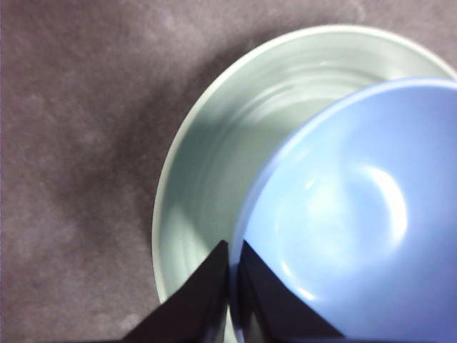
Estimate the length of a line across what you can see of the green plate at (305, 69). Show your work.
Physical span ≈ 14.9 cm
Edge pixels: (153, 216), (393, 33)
Apparent span = sqrt((393 - 153)^2 + (216 - 33)^2) = 302 px
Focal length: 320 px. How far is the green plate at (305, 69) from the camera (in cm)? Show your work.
Distance = focal length * physical span / apparent span = 320 * 14.9 / 302 = 15.8 cm
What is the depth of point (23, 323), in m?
0.145
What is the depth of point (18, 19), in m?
0.149
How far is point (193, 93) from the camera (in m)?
0.166
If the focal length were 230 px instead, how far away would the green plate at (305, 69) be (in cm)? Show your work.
Distance = focal length * physical span / apparent span = 230 * 14.9 / 302 = 11.3 cm
